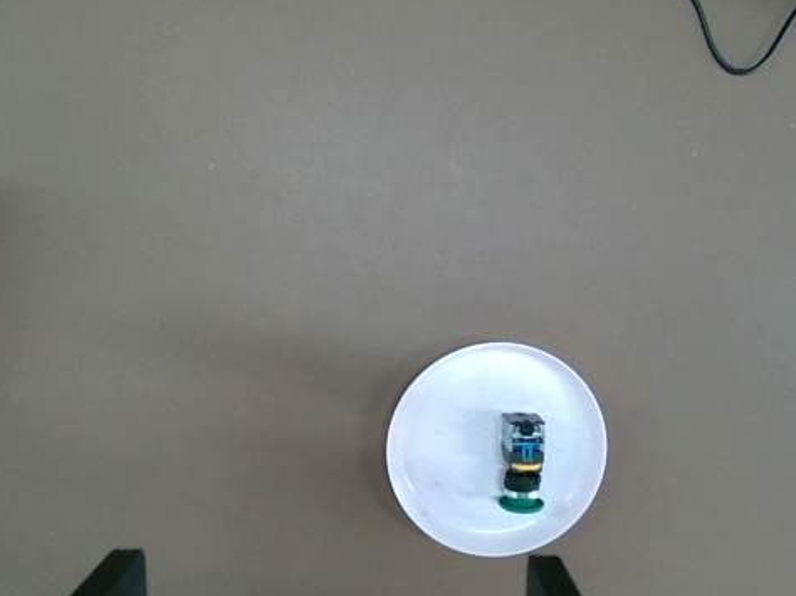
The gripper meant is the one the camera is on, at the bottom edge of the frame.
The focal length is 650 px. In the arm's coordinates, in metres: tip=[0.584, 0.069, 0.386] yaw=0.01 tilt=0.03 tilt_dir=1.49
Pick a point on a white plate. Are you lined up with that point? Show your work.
White plate: at (445, 469)
Spot straight below the gripper: (367, 362)
Offset right in the picture ≈ 0.065 m
Offset up in the picture ≈ -0.094 m
Picture right, in the arm's axes = (cos(yaw), sin(yaw)) = (cos(0.01), sin(0.01)) = (1.000, 0.010)
Picture up, in the arm's axes = (-sin(yaw), cos(yaw)) = (-0.010, 1.000)
Move = offset right × picture right + offset up × picture up = 0.065 × (1.000, 0.010) + (-0.094) × (-0.010, 1.000) = (0.066, -0.093) m
Target = tip + move = (0.584, 0.069) + (0.066, -0.093) = (0.650, -0.024) m
Length of the move = √(0.066² + (-0.093)²) = 0.114 m
Lined up (within 0.02 m)? 0.114 ≥ 0.02, so no
